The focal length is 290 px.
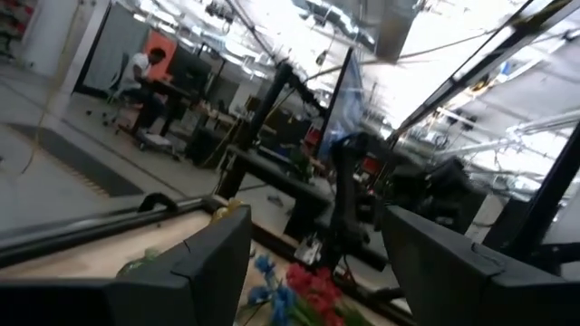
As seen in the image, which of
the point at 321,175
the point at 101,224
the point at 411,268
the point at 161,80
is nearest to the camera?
the point at 411,268

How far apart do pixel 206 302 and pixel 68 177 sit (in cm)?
297.1

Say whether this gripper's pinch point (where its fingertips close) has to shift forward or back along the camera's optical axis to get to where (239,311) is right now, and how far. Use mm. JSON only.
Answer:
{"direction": "forward", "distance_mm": 357}

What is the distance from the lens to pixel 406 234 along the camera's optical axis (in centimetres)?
8.7

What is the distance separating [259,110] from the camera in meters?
1.179

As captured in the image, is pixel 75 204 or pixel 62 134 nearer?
pixel 75 204

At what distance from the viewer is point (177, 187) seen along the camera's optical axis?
3289 mm

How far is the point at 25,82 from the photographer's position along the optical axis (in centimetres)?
423.1

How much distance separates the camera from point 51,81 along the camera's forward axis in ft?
14.519

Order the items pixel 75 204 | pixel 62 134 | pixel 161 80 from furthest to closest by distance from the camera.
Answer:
pixel 161 80 > pixel 62 134 > pixel 75 204

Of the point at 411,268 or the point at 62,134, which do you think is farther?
the point at 62,134

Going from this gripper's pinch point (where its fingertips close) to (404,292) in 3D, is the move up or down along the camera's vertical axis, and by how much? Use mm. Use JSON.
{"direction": "down", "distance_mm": 20}

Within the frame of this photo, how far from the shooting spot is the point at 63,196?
2096mm

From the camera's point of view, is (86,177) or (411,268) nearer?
(411,268)

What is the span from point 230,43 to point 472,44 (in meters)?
3.536

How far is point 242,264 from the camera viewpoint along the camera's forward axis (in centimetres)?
9.1

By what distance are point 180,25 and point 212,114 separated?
163.6cm

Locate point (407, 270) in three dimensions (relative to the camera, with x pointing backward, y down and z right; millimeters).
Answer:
(-88, 31, 34)

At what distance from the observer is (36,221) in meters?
1.741

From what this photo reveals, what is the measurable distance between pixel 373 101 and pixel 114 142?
3806mm

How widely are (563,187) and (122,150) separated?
157.79 inches

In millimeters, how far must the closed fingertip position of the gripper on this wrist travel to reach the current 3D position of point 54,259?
451

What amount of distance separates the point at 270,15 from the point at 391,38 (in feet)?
6.525

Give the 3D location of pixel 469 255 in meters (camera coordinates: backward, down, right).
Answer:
(-0.067, 0.021, 0.041)

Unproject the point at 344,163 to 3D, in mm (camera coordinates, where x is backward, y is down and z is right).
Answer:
(-820, -6, 146)

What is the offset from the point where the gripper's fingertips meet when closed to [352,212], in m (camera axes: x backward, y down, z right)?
(-0.641, 0.100, 0.145)

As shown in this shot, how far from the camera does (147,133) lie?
418.4 cm
